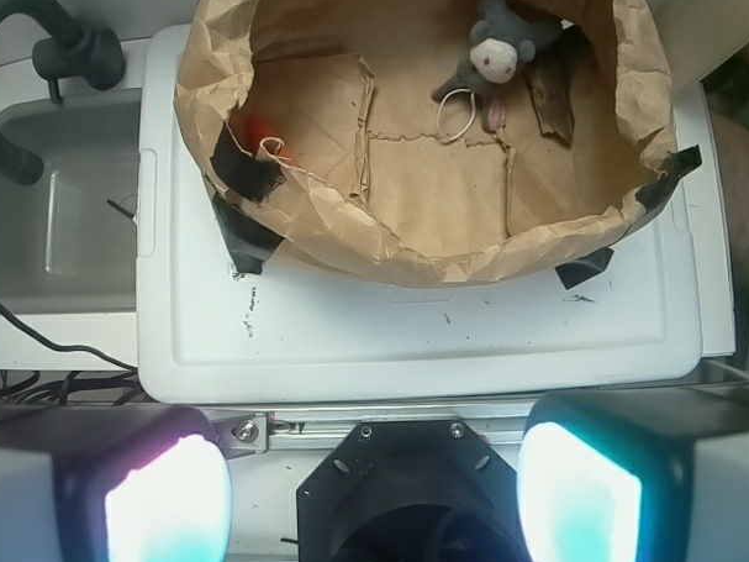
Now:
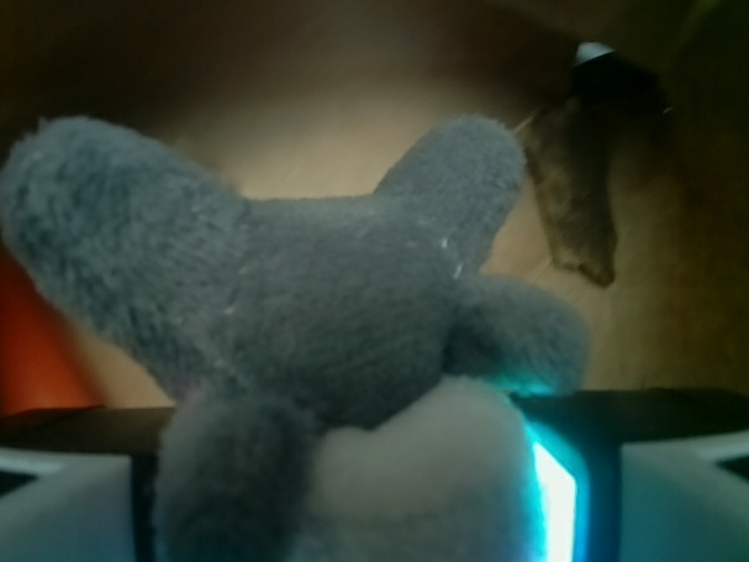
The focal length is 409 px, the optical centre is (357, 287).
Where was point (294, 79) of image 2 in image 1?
[406, 34]
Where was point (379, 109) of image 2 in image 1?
[449, 51]
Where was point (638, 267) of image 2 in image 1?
[586, 135]
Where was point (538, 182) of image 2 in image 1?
[531, 89]
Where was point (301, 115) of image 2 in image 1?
[408, 52]
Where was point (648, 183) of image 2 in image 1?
[591, 90]
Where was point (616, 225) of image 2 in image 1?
[573, 112]
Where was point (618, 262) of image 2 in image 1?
[575, 133]
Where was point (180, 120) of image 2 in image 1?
[346, 51]
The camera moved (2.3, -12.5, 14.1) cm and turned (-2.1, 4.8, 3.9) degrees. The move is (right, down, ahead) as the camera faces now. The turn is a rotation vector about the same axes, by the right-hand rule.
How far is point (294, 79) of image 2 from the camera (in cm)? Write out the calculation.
Same point in image 1: (406, 34)
Lens distortion: too large to triangulate
Depth ~ 15.6 cm
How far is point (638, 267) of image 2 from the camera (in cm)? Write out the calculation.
Same point in image 1: (586, 135)
Lens distortion: too large to triangulate
Depth ~ 15.7 cm
